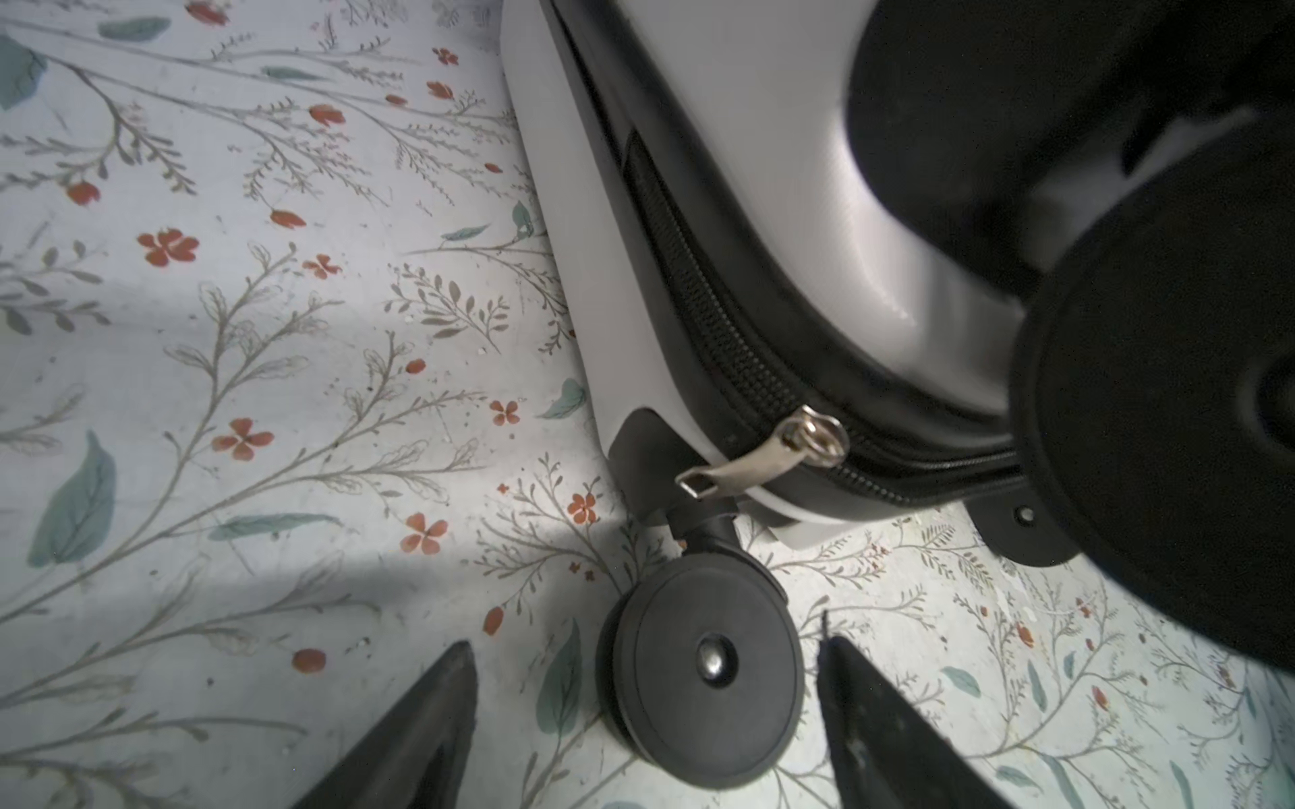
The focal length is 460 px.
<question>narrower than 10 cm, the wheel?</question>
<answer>yes</answer>
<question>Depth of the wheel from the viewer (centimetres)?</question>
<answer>12.6 cm</answer>
